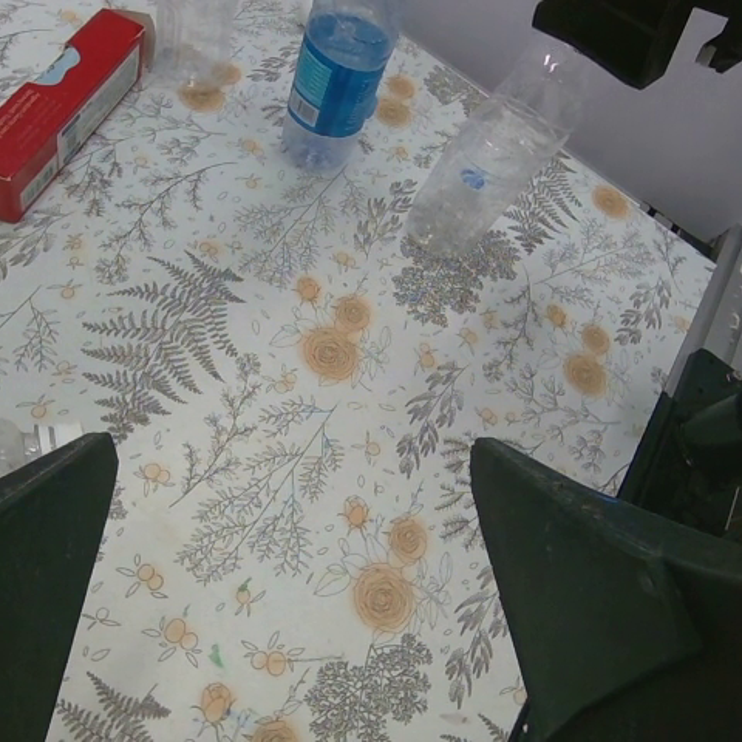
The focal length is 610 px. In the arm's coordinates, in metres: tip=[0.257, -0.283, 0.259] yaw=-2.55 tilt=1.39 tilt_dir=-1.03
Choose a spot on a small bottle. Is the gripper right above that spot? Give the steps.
Small bottle: at (351, 34)
Going straight down, the gripper lands at: (190, 598)
Offset right in the image ≈ 0.061 m
Offset up in the image ≈ 0.341 m
Image right, in the arm's axes = (cos(yaw), sin(yaw)) = (cos(-2.55), sin(-2.55)) = (-0.830, -0.558)
Image up, in the arm's axes = (-sin(yaw), cos(yaw)) = (0.558, -0.830)
Move = offset right * image right + offset up * image up = 0.061 * (-0.830, -0.558) + 0.341 * (0.558, -0.830) = (0.140, -0.317) m
Goal = tip + move = (0.257, -0.283) + (0.140, -0.317) = (0.397, -0.600) m
Distance to move = sqrt(0.140^2 + (-0.317)^2) = 0.347 m
Lined up (within 0.02 m)? 0.347 >= 0.02, so no
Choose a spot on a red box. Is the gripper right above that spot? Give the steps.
Red box: at (25, 142)
Going straight down, the gripper lands at: (190, 598)
Offset right in the image ≈ -0.141 m
Offset up in the image ≈ 0.273 m
Image right, in the arm's axes = (cos(yaw), sin(yaw)) = (cos(-2.55), sin(-2.55)) = (-0.830, -0.558)
Image up, in the arm's axes = (-sin(yaw), cos(yaw)) = (0.558, -0.830)
Move = offset right * image right + offset up * image up = -0.141 * (-0.830, -0.558) + 0.273 * (0.558, -0.830) = (0.269, -0.148) m
Goal = tip + move = (0.257, -0.283) + (0.269, -0.148) = (0.526, -0.431) m
Distance to move = sqrt(0.269^2 + (-0.148)^2) = 0.307 m
Lined up (within 0.02 m)? 0.307 >= 0.02, so no
